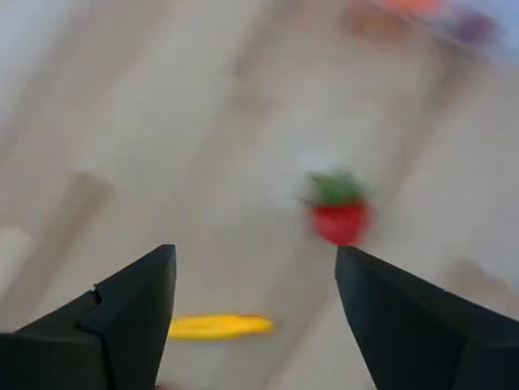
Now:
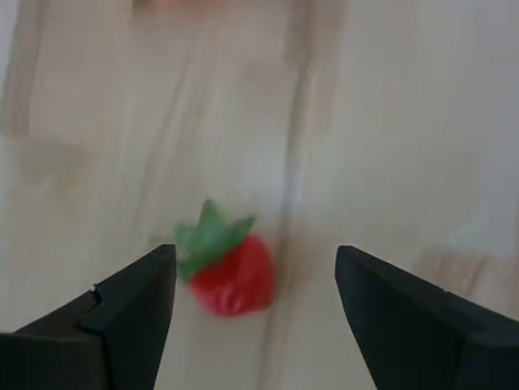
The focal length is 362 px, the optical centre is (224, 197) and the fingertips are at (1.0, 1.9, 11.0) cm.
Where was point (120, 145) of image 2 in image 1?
[296, 111]
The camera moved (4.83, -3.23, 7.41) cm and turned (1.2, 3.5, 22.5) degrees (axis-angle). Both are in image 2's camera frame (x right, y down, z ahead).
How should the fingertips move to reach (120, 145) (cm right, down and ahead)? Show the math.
In image 1: (296, 111)
Lens distortion: small
With the camera's turn undone = (296, 111) rotated by (-1.2, -3.5, -22.5) degrees = (237, 103)
Parallax in x = 237 - 120 = 117 px
Pixels from centre = 237 - 224 = 13 px
Depth = (focal length * move right - pixels from centre * move ahead) / parallax = (362 * 4.83 - 13 * 7.41) / 117 = (1748.46 - 96.33) / 117 = 1652.13 / 117 = 14.1 cm
Right of the camera = (x - centre x) * depth / focal length = (120 - 224) * 14.1 / 362 = -4.1 cm
Down from the camera = (y - centre y) * depth / focal length = (145 - 197) * 14.1 / 362 = -2.0 cm
Offset = (right, down, depth) - fingertips = (-4.1, -2.0, 14.1) - (1.0, 1.9, 11.0) = (-5.1, -3.9, 3.1) cm
Would the fingertips close on that exact spot? no
